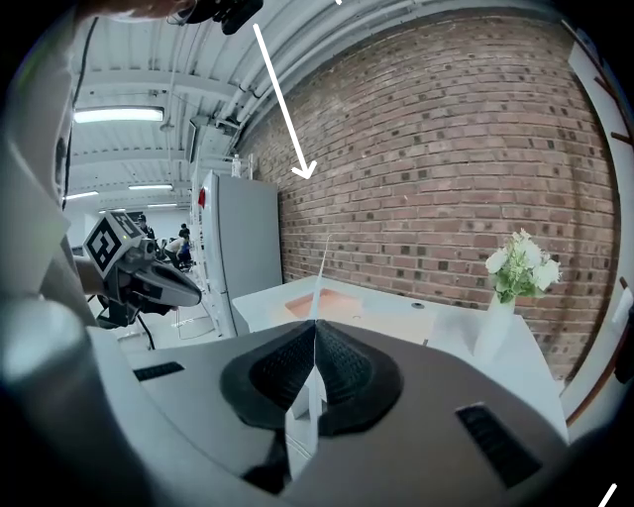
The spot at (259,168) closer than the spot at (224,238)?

Nope.

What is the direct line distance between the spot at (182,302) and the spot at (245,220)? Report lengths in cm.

About 98.6 centimetres.

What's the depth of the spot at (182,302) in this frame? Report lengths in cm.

About 16.5 centimetres.

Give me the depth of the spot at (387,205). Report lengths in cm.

About 70.0 centimetres.

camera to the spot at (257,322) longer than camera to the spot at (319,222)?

Nope.

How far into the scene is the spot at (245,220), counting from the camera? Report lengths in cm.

About 104.2 centimetres.

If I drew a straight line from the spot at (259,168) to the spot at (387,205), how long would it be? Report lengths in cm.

About 156.9 centimetres.

